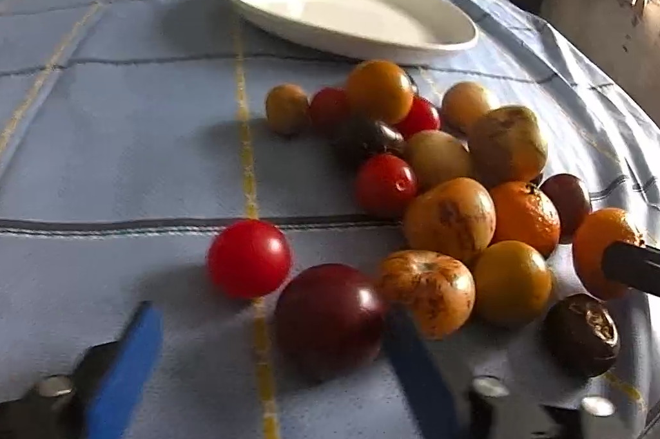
Prompt: If this picture were rotated 180 degrees, would the dark fruit @ x=329, y=315 end up to the left or right of the orange @ x=608, y=224?
Response: right

Prompt: If a spotlight crossed the photo starting at the right edge, would it light the orange @ x=608, y=224 before or after lighting the centre?
Response: before

